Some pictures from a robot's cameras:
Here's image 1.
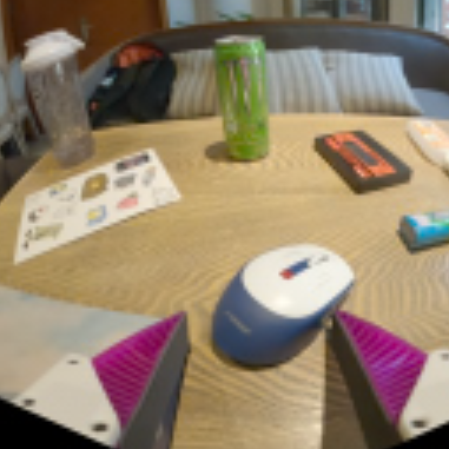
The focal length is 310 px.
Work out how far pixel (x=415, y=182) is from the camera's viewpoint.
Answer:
~0.312 meters.
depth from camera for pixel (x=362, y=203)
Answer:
~0.298 meters.
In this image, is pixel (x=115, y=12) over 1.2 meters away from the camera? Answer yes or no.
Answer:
Yes.
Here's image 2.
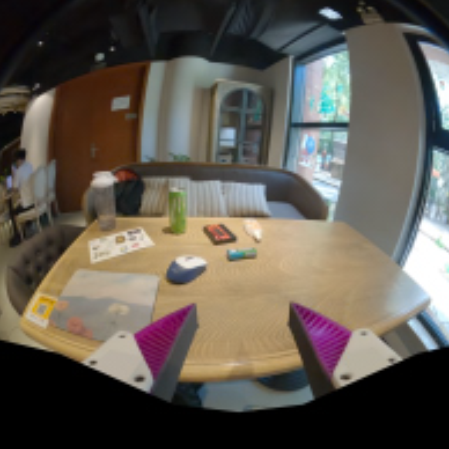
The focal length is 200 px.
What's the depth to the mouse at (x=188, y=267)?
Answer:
~0.465 meters.
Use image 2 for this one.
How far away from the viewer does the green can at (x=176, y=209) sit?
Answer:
~0.651 meters.
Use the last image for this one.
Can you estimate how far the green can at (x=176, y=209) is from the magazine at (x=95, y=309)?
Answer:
~0.405 meters.
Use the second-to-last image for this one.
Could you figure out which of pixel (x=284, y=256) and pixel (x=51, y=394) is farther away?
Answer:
Pixel (x=284, y=256).
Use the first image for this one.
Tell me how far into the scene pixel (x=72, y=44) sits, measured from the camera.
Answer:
~0.356 meters.
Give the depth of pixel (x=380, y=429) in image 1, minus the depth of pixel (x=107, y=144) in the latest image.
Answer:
-2.600 meters.
